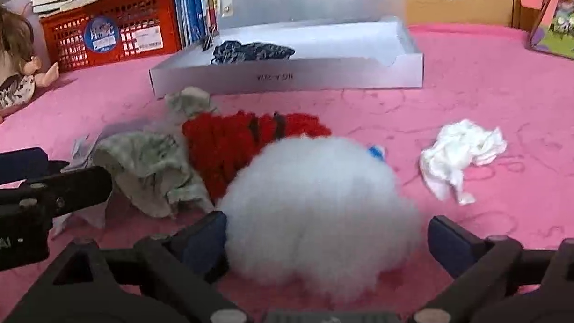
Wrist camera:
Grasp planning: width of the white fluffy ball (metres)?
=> 0.080 metres.
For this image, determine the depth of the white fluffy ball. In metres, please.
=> 0.138 metres.
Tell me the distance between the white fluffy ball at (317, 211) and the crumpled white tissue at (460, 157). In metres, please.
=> 0.104 metres.
